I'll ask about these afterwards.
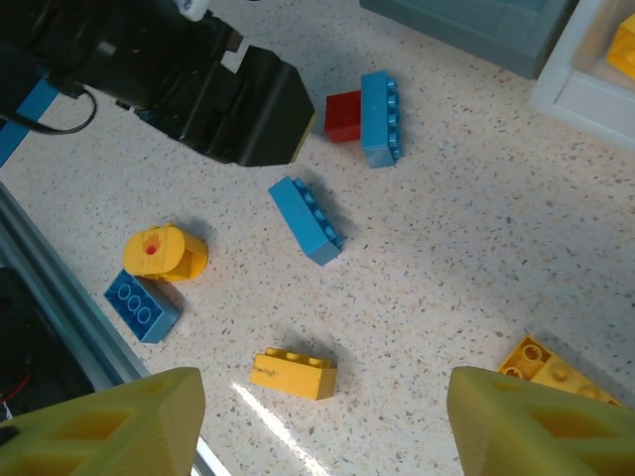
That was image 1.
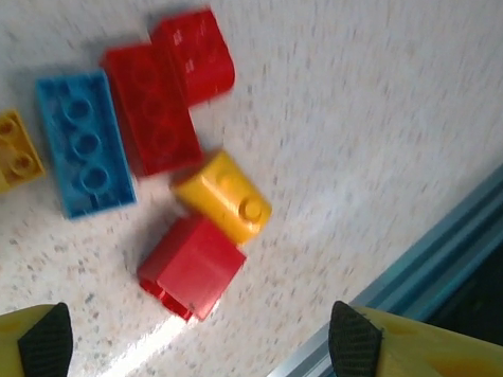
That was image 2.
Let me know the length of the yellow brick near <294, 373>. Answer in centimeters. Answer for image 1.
5.5

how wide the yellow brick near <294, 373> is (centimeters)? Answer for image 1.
2.5

